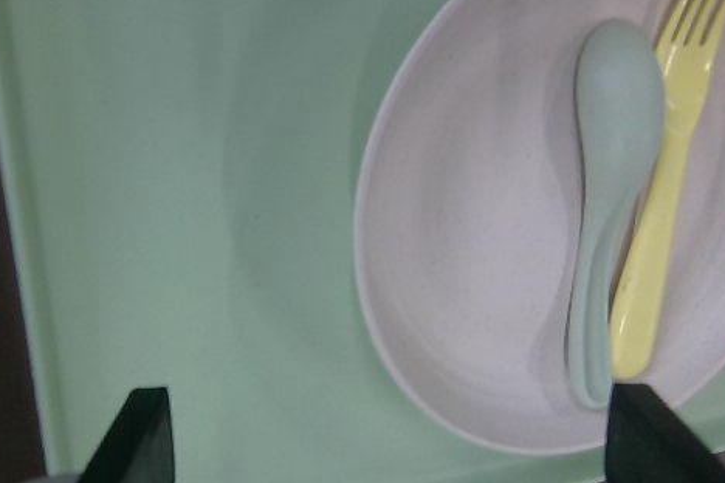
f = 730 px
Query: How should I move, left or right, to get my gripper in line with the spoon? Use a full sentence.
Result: To grasp the spoon, the jaws have to slide right.
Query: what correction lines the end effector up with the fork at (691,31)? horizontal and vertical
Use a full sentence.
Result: Getting the TCP in line with the fork takes 12.0 centimetres right and 9.0 centimetres up.
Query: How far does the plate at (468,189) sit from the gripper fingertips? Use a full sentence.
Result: The plate is located 13.2 centimetres from the end effector's fingertips.
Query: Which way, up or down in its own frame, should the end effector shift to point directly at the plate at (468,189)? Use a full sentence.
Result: For pointing at the plate at (468,189), the required vertical shift in gripper coordinates is up.
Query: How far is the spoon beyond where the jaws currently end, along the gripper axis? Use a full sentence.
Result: The forward distance from the fingertips along the tool axis to the spoon is 12.6 centimetres.
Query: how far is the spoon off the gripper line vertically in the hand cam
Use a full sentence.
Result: The vertical component of the spoon's offset from the gripper axis, in the wrist image, is 7.1 centimetres up.
